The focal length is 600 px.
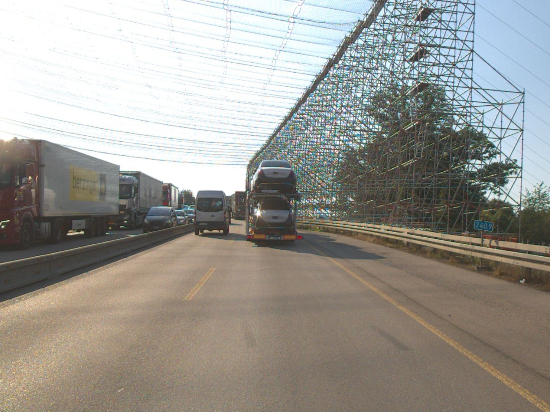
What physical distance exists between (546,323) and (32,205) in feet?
62.3

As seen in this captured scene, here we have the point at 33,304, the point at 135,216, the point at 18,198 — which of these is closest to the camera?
the point at 33,304

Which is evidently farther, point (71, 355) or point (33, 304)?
point (33, 304)

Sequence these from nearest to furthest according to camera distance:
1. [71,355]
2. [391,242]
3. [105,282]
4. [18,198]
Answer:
[71,355]
[105,282]
[18,198]
[391,242]

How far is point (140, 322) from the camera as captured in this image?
8.32 m

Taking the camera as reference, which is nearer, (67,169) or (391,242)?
(67,169)

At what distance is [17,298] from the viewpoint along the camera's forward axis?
34.5 feet

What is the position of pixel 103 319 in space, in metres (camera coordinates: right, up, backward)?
(-2.45, -1.54, -8.62)

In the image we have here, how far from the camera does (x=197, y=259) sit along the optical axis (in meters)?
19.2

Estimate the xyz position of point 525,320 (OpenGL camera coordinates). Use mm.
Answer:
(3761, -1641, -8899)

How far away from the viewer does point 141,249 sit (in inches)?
935

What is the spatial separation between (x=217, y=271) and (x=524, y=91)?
2395 cm

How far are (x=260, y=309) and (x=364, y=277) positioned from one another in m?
5.90

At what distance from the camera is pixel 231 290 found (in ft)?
39.5

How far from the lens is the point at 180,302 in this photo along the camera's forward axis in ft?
33.6

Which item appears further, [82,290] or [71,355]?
[82,290]

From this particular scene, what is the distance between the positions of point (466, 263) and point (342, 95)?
38.4 metres

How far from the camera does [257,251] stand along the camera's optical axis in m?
23.4

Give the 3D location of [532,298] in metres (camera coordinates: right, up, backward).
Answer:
(4.97, -1.70, -11.45)

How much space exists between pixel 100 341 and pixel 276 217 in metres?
19.5

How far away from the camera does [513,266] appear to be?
56.6 ft

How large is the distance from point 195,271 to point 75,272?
9.63 ft

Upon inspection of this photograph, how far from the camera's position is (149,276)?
46.4 feet
